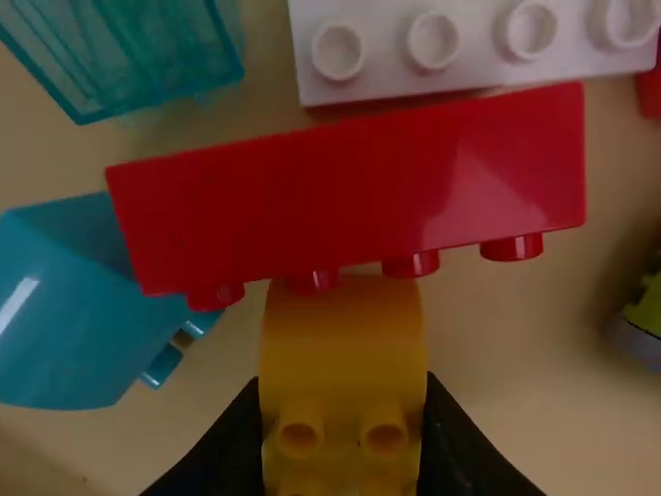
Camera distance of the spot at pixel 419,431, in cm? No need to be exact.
8 centimeters
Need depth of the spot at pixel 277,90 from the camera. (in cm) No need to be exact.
9 centimeters
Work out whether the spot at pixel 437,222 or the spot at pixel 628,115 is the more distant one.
the spot at pixel 628,115
